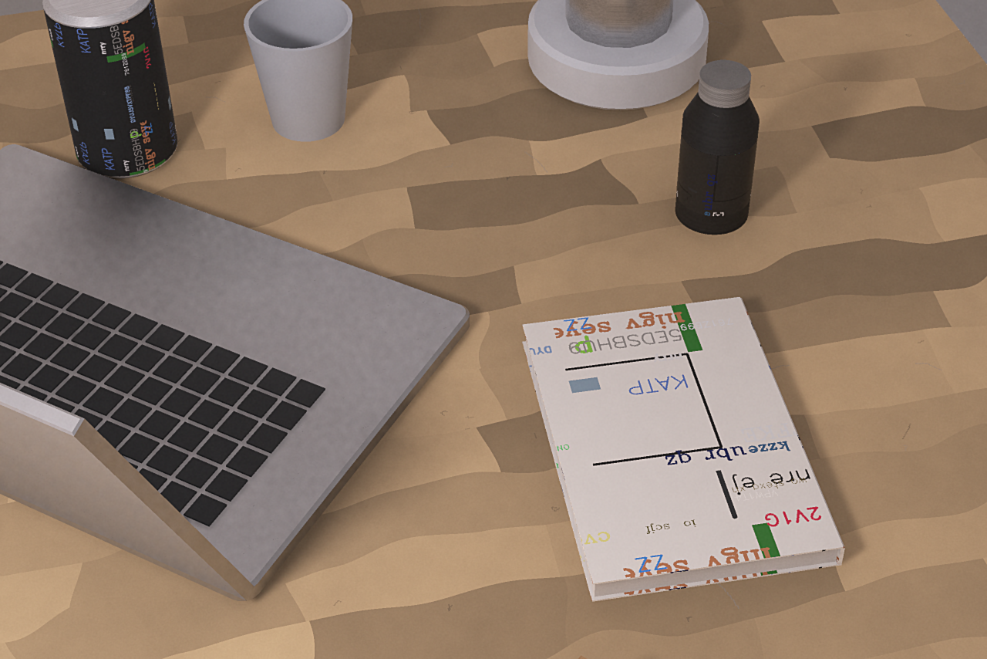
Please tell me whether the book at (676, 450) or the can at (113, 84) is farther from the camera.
The can.
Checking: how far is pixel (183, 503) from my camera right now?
88.9 cm.
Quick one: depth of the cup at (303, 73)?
108.5 cm.
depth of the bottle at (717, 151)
101.6 cm.
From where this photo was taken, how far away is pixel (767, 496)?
88.6 cm.
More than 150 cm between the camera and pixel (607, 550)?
No.
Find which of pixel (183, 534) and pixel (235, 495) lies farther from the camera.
Pixel (235, 495).
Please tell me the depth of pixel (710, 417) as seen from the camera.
92.7 cm.
